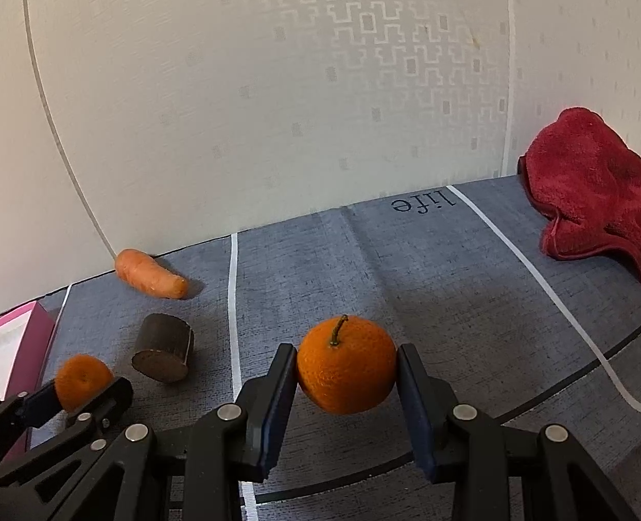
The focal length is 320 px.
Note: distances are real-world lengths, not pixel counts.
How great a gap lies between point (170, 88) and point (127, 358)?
19.1 centimetres

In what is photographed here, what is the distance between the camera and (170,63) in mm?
174

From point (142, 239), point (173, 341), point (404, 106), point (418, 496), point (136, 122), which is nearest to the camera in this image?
point (418, 496)

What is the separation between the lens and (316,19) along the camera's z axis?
17.4cm

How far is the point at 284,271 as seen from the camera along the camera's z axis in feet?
0.722

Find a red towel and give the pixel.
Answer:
(636, 227)

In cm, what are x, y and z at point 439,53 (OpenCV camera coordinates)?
(9.1, -16.6, 19.9)

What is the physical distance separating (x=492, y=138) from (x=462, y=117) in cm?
4.4

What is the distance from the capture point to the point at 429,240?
0.218 metres

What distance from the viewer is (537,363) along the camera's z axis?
0.129 m

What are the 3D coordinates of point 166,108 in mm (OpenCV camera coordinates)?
(-115, -111, 194)

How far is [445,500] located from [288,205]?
9.28 inches

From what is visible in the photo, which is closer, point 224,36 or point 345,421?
point 345,421

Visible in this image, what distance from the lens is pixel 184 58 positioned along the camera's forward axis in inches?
6.86

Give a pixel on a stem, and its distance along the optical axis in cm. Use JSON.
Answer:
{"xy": [335, 331], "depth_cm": 11.0}

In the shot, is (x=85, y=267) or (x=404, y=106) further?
(x=85, y=267)

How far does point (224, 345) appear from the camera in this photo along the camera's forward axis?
180 millimetres

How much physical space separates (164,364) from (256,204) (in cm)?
15.1

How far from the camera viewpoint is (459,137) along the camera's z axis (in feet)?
0.817
